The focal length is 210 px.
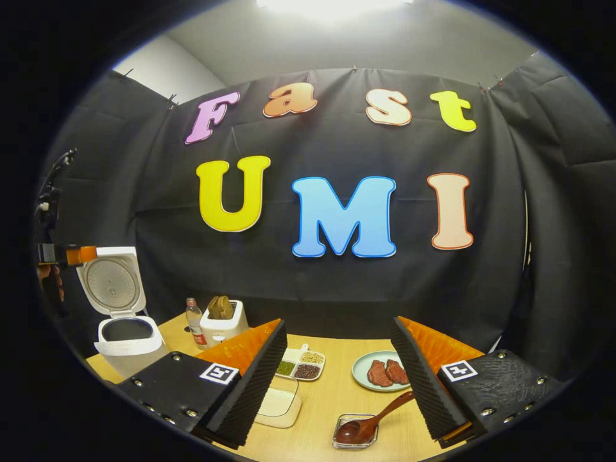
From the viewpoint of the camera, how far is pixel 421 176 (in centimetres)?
61.4

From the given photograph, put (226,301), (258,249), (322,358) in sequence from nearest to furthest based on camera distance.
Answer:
(322,358) → (226,301) → (258,249)

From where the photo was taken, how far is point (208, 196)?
74.3 centimetres

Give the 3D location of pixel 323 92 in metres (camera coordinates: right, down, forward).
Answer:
(0.036, -0.675, 0.695)

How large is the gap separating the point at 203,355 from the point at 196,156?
924 millimetres

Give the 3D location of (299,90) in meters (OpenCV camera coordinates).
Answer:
(-0.068, -0.701, 0.710)

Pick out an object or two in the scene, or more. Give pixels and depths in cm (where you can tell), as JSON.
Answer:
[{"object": "white toaster", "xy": [222, 324], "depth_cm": 50.4}, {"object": "bottle", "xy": [194, 321], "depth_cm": 51.4}, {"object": "rice cooker", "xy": [123, 334]}, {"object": "small clear dish", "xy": [368, 440]}, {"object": "tabletop", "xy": [336, 391]}]

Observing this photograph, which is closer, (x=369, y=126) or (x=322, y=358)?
(x=322, y=358)

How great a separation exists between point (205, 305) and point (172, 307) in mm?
187

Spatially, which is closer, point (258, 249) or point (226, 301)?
point (226, 301)

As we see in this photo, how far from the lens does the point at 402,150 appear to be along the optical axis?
2.069 ft

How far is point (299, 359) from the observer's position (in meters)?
0.517

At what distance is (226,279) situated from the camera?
2.439ft

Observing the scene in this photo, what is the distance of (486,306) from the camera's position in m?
0.524

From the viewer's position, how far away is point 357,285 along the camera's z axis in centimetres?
65.2

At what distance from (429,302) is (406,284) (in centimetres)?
12.8

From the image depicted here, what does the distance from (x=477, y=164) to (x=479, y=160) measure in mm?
32

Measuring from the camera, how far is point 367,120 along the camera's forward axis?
0.657 m
